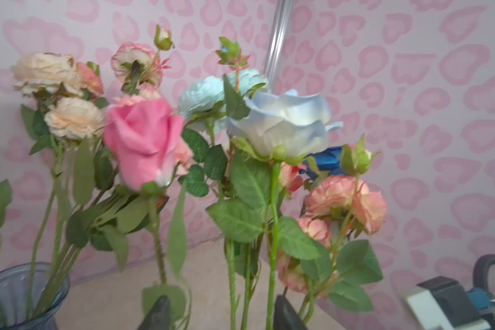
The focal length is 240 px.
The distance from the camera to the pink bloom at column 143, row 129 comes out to 139 millimetres.
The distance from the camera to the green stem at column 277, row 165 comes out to 213 millimetres.
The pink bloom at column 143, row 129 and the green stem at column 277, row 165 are 123 millimetres apart.
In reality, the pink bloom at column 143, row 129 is 43 millimetres wide.
